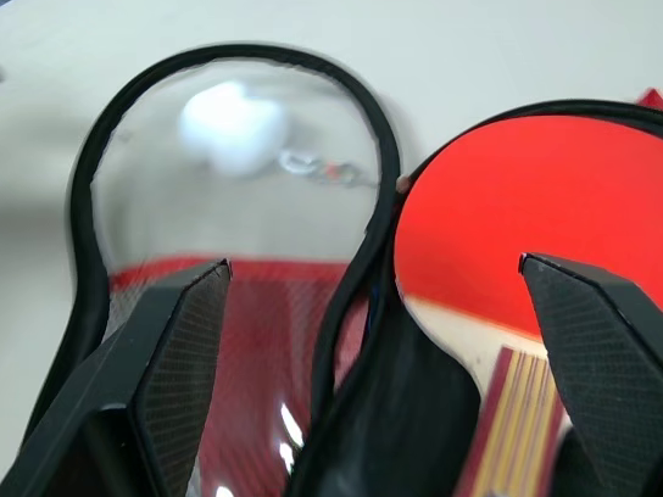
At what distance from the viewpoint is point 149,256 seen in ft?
0.881

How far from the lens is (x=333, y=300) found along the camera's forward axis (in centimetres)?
22.2

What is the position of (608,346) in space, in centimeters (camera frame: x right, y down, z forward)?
(4.3, 1.5, 7.5)

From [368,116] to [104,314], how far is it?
0.610 feet

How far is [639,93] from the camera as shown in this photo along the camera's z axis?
0.312 m

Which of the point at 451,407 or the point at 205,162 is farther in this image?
the point at 205,162

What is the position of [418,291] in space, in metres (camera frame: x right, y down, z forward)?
(0.039, 0.019, 0.216)

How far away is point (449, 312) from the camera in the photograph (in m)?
0.209

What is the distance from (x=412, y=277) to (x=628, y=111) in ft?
0.559

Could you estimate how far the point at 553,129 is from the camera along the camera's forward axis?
0.868 feet

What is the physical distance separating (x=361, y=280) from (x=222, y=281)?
132 millimetres

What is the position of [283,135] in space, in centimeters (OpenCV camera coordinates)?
(-3.2, -7.4, 31.2)

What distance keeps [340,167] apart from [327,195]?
0.024 metres

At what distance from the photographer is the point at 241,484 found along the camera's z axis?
18.8 cm

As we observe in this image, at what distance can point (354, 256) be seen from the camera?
253 millimetres

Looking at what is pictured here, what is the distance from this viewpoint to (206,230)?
0.902ft

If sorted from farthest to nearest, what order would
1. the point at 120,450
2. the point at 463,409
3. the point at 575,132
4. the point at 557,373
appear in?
1. the point at 575,132
2. the point at 463,409
3. the point at 557,373
4. the point at 120,450

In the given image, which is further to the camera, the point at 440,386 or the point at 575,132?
the point at 575,132

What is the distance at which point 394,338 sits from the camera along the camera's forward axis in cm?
20.9

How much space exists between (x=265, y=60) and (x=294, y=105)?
0.131 ft

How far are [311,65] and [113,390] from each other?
0.943ft

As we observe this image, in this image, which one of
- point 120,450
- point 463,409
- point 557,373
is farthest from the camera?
point 463,409

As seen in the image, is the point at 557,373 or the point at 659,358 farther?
the point at 557,373
